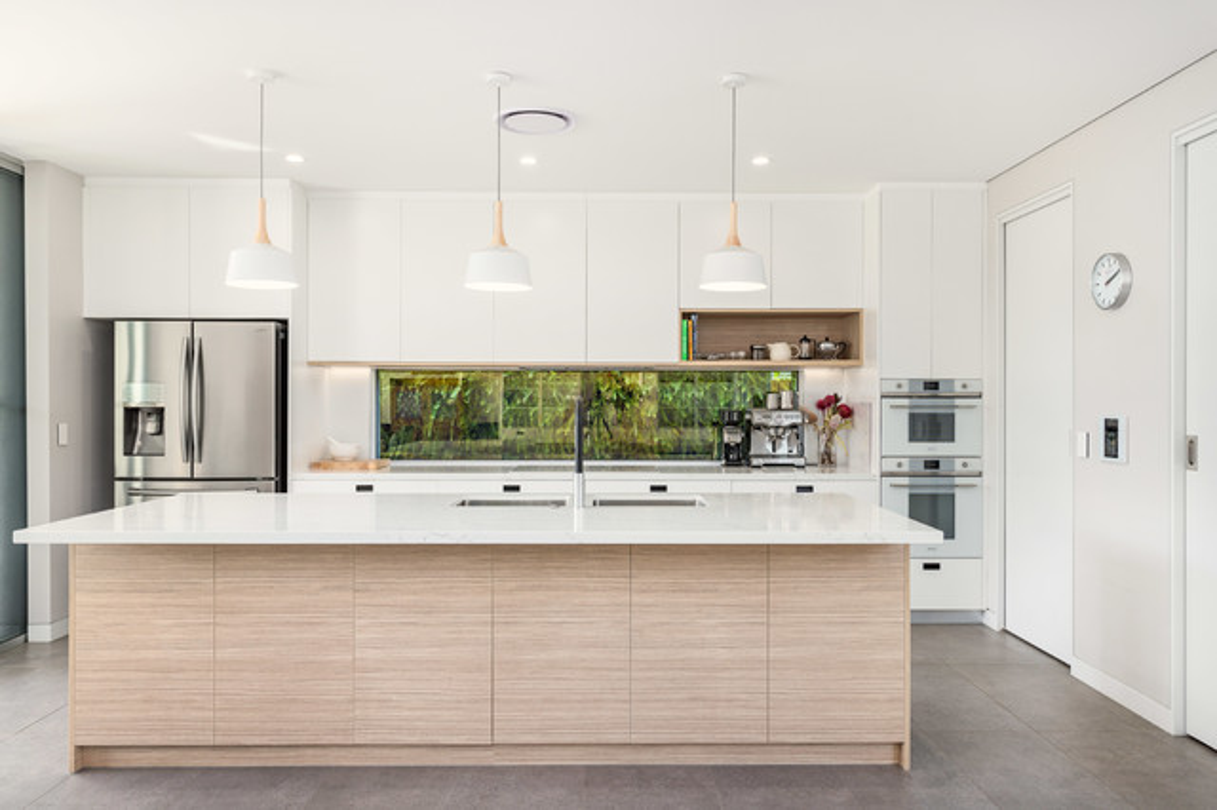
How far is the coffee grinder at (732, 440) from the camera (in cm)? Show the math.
Edge pixels: (734, 409), (734, 466)
Physical span ≈ 36.6 cm
Span in pixels = 466 − 409 = 57 px
Focal length ≈ 840 px
Distance from the camera = focal length × physical span / span in pixels = 840 × 36.6 / 57 = 539.4 cm
